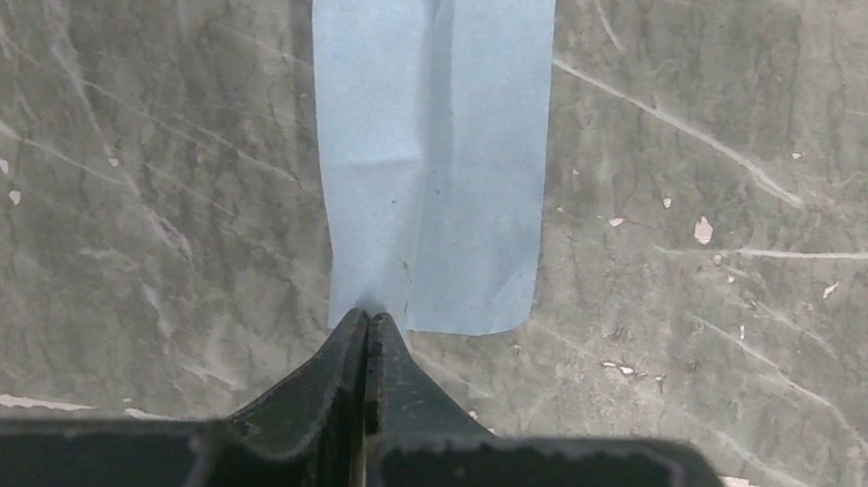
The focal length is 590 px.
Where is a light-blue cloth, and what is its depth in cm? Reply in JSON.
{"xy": [432, 8], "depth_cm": 18.0}
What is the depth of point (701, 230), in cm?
19.0
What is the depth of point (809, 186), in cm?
18.8
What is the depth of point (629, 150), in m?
0.188
